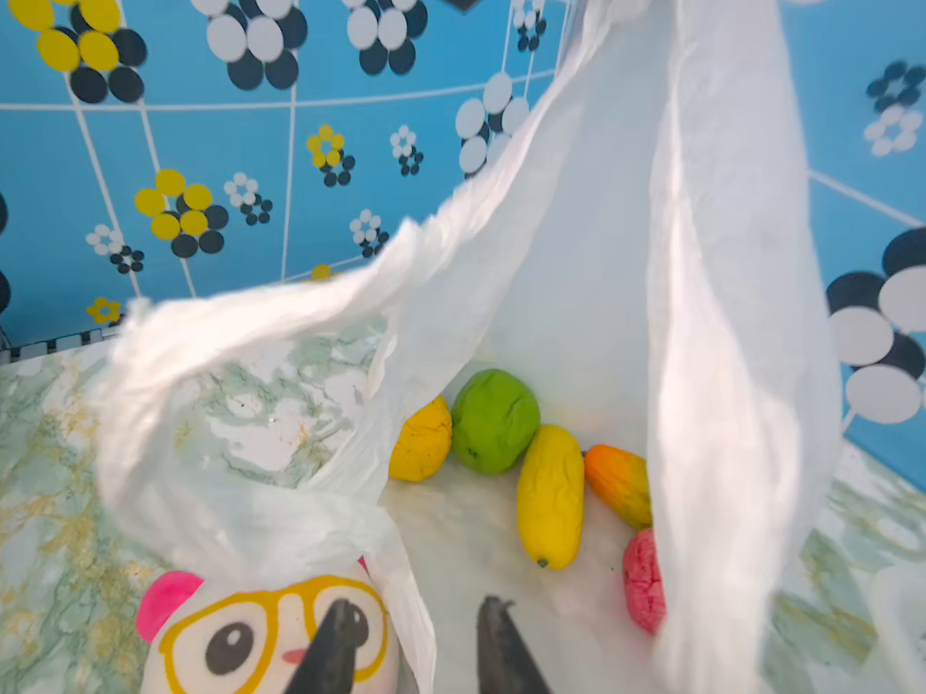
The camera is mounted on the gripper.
fingertips to the doll at 257,659, full move in tool frame pls
(Unit: inches)
2.7 inches left / 5.0 inches down / 2.8 inches forward
